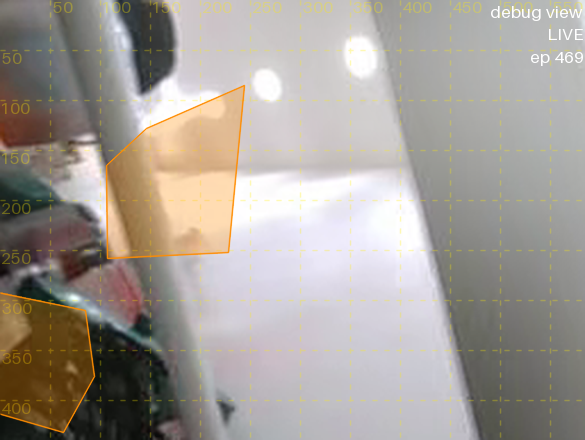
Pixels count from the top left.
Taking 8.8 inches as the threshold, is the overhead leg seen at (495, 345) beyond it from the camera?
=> No
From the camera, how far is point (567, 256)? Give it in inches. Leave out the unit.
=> 5.9
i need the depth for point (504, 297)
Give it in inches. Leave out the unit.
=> 6.1
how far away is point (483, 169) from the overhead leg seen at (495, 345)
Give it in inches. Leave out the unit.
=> 1.2
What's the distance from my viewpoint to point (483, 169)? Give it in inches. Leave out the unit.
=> 5.9
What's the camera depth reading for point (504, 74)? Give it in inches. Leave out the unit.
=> 5.8
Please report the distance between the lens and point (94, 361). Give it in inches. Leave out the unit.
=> 3.4
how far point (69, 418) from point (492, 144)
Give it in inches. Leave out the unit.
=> 3.6
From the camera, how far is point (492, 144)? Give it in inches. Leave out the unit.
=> 5.9
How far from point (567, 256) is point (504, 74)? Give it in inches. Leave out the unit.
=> 1.2
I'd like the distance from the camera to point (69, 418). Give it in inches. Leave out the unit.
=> 3.1
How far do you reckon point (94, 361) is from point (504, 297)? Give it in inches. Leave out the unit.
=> 3.4
